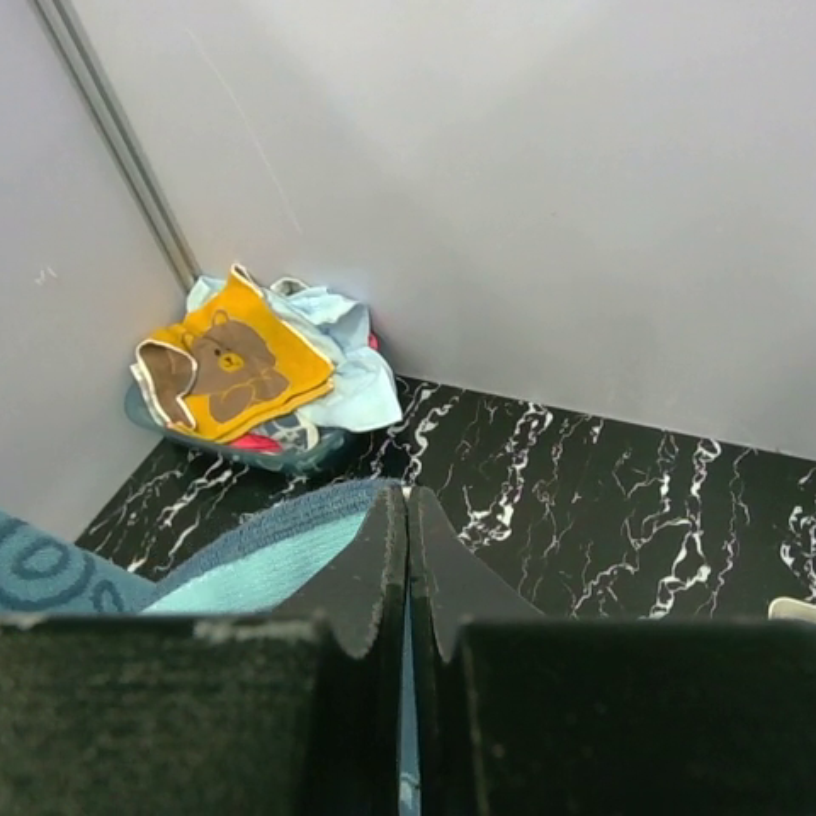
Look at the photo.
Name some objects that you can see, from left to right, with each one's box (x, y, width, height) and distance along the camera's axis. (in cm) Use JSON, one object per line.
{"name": "teal plastic basket", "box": [124, 384, 228, 90], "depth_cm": 86.1}
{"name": "yellow bear cloth", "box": [133, 265, 200, 179], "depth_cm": 96.5}
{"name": "light blue cloth", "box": [187, 275, 216, 157], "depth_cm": 83.1}

